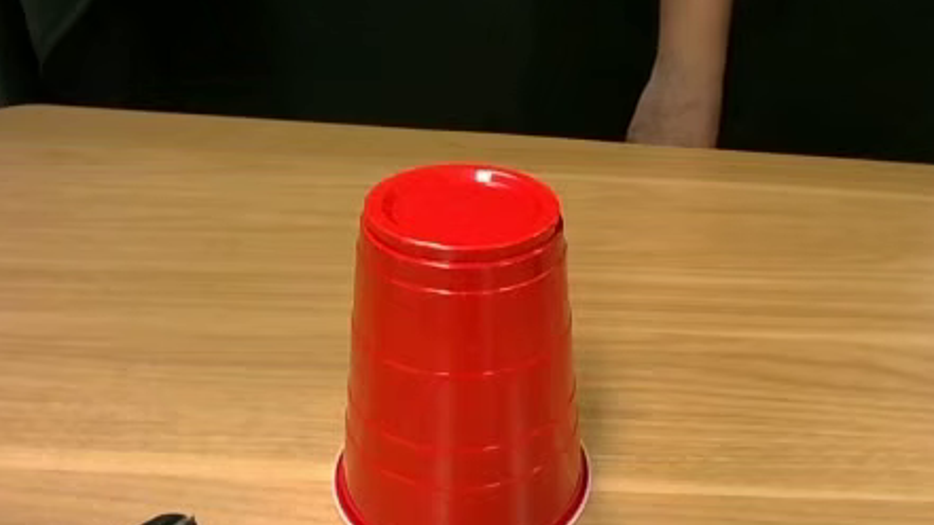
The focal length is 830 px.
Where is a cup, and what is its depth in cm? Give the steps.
Location: (464, 468)
Edge pixels: (352, 368), (572, 368)
Apparent span = 572 - 352 = 220 px
Physical span ≈ 7.1 cm
Depth = focal length * physical span / apparent span = 830 * 7.1 / 220 = 26.8 cm
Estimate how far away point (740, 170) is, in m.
0.59
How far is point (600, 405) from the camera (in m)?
0.36
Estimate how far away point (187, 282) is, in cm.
41.1
